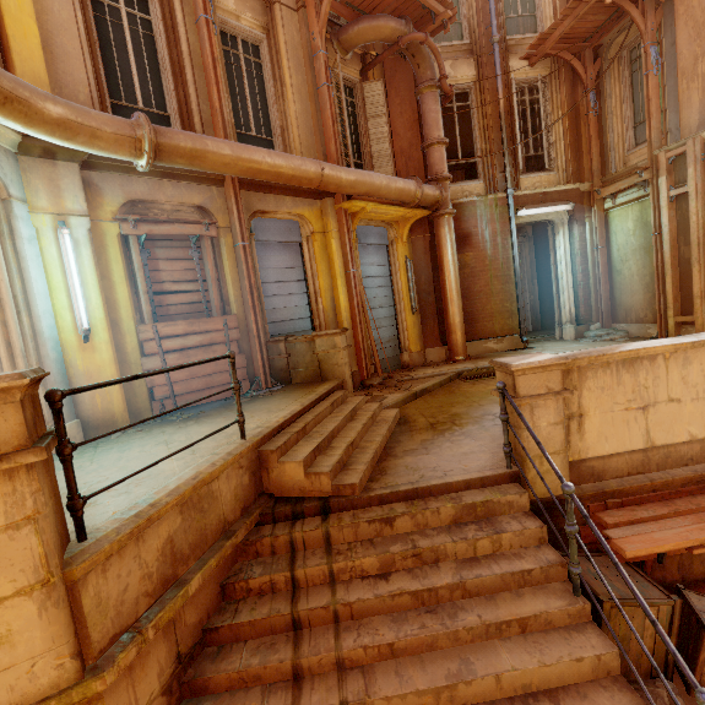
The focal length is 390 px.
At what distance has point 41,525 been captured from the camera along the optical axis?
2.19 m

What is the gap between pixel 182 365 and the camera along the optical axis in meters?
3.51

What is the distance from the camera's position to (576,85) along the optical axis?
36.7 feet

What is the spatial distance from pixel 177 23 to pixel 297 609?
30.0ft

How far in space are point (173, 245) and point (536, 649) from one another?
720cm

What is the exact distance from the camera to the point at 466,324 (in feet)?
38.0

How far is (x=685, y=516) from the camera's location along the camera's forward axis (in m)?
3.98

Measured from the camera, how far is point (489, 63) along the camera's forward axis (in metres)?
11.1

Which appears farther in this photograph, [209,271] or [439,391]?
[439,391]

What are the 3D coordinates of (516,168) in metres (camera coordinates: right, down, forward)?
(4.81, -5.38, 11.55)

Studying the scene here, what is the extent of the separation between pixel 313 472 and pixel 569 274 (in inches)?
433

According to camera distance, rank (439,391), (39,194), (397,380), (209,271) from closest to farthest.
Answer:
(39,194) < (209,271) < (439,391) < (397,380)

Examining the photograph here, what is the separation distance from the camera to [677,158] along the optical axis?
357 inches

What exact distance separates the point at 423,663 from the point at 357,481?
5.40 ft

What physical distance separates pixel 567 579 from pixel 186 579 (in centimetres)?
329

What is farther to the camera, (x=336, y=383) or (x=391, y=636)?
(x=336, y=383)

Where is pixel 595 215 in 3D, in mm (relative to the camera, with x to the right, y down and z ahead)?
(7031, -3974, 11444)

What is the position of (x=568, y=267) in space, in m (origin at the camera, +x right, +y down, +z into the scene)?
(6.52, -2.55, 11.92)

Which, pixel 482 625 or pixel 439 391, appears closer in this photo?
pixel 482 625

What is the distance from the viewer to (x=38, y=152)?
516 cm

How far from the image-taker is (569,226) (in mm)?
11837

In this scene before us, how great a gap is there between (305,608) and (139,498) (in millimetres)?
1696

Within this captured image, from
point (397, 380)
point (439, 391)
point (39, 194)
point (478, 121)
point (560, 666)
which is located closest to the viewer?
point (560, 666)
